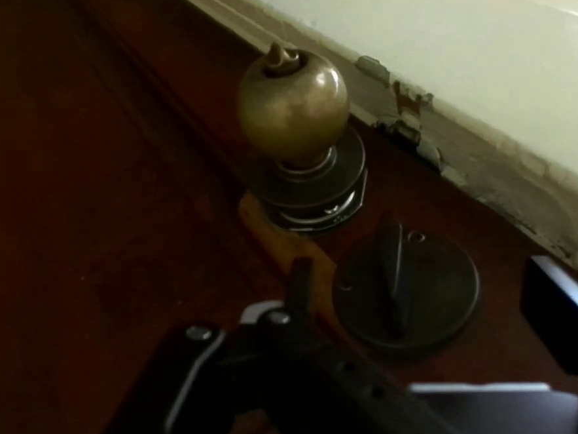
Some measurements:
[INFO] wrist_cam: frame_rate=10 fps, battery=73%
What's the distance to pixel x=181, y=61 from the camera position? Round it. Write numbers in words.
Seventeen inches.

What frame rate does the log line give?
10 fps

So how far away from us is pixel x=482, y=379 in this picture? Round it. Write numbers in words.
Seven inches.

Answer this for the image: the dark round lock plate near x=439, y=297 closer to the camera than pixel x=222, y=343?
No.

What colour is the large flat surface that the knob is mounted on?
It is a dark reddish-brown.

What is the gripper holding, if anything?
The gripper does not appear to be holding anything.

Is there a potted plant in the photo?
No, there isn't.

How far off is the thin upright thumb-turn near x=394, y=271 from whoever took this picture? Round it. Write numbers in words.
Seven inches.

